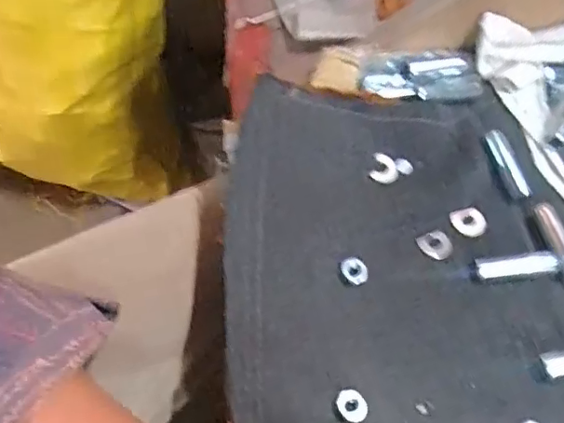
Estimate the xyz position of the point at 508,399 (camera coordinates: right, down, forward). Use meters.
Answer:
(0.114, 0.094, 0.274)

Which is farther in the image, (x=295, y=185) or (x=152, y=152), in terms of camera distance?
(x=152, y=152)

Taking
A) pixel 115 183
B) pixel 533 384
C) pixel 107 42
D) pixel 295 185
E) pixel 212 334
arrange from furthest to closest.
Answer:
pixel 115 183 > pixel 107 42 > pixel 212 334 > pixel 295 185 > pixel 533 384

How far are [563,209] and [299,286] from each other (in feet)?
0.53

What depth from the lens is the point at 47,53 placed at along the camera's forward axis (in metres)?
0.66

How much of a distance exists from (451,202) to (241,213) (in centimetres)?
12.7

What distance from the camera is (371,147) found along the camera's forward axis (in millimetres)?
343

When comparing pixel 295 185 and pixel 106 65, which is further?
pixel 106 65

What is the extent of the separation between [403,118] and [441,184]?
0.05 m

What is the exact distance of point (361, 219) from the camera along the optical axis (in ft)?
1.05

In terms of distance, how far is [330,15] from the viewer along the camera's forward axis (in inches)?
16.86

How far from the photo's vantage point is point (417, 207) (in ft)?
1.07

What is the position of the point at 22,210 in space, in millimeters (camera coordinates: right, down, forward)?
(-432, -2, 908)

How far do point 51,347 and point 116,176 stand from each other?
1.868ft

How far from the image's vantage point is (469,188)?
33.1 centimetres

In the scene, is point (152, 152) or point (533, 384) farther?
point (152, 152)

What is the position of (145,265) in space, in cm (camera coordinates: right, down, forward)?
(-8.9, 3.5, 35.8)

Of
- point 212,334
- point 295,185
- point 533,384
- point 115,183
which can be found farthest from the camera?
point 115,183

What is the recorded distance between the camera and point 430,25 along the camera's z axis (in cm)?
35.1

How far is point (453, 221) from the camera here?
0.33m

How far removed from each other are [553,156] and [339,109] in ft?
0.44

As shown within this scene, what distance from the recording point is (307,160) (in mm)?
331

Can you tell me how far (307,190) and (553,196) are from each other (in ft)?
0.48
